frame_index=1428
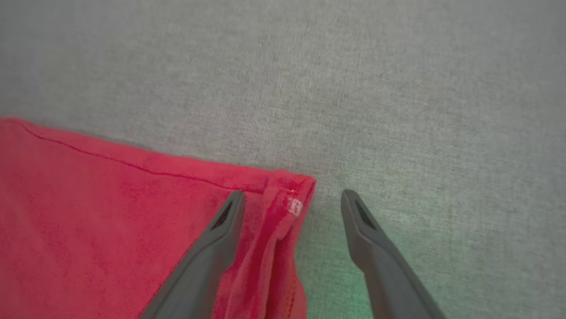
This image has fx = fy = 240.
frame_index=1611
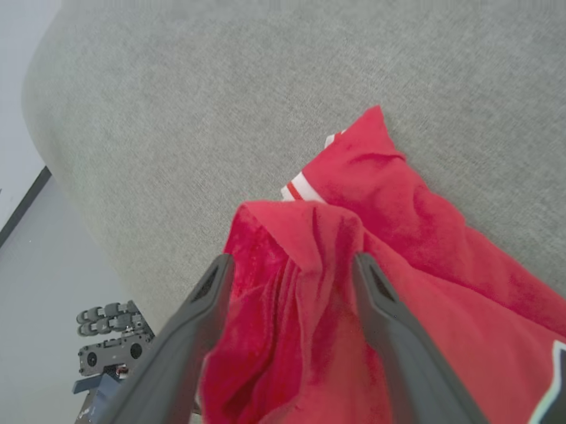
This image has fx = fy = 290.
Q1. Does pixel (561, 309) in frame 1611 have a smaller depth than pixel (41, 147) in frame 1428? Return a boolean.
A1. true

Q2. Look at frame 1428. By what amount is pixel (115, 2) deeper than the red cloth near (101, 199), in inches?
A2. 2.2

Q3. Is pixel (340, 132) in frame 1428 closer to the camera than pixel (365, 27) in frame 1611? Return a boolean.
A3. true

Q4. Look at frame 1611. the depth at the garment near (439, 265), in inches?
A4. 4.9

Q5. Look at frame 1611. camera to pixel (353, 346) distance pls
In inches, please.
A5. 4.7

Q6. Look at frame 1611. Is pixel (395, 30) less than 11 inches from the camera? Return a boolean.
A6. true

